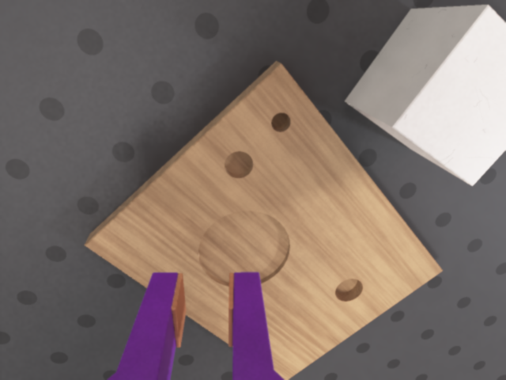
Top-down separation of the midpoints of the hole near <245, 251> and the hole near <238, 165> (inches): 1.9
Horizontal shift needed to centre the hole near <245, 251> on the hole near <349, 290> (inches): 2.7
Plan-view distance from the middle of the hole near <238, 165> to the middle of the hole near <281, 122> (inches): 1.1
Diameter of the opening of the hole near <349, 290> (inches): 0.7
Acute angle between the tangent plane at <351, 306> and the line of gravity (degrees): 90
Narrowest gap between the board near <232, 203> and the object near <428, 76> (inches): 0.5
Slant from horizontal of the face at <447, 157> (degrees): 0
